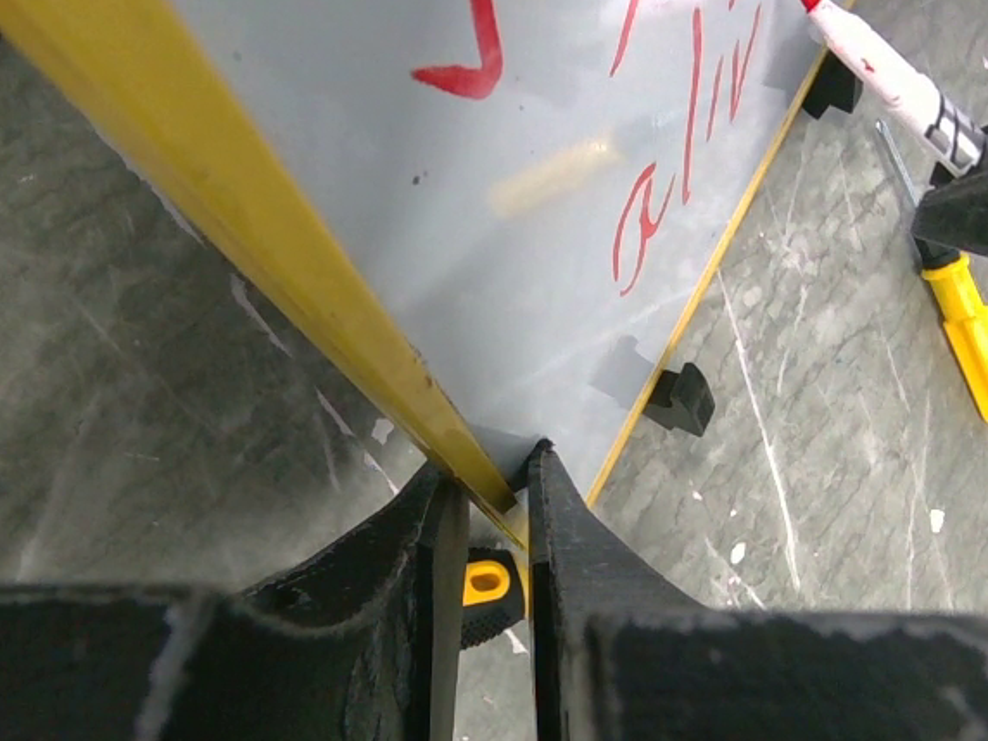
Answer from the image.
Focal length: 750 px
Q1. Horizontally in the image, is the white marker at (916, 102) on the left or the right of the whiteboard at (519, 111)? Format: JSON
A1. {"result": "right"}

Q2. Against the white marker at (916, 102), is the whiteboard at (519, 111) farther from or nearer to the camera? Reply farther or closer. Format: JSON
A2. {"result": "closer"}

